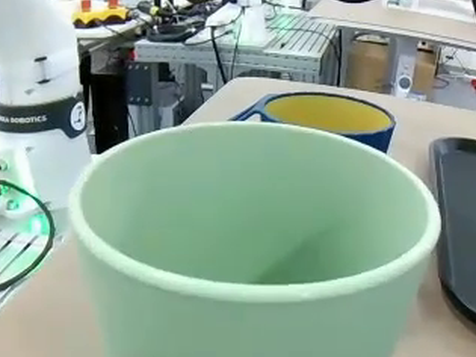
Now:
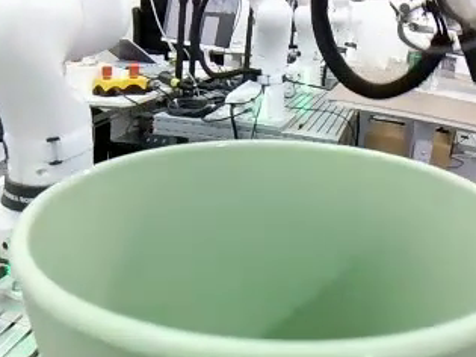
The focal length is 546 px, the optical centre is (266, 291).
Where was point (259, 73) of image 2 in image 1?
out of view
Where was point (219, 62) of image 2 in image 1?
out of view
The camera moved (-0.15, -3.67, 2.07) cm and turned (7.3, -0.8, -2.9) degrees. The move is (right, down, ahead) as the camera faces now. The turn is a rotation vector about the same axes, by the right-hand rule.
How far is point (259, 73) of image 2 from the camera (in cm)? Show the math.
Match in image 1: out of view, so can't triangulate
Depth ≈ 157.6 cm
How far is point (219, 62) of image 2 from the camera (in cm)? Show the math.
Match in image 1: out of view, so can't triangulate
Depth ≈ 234.6 cm
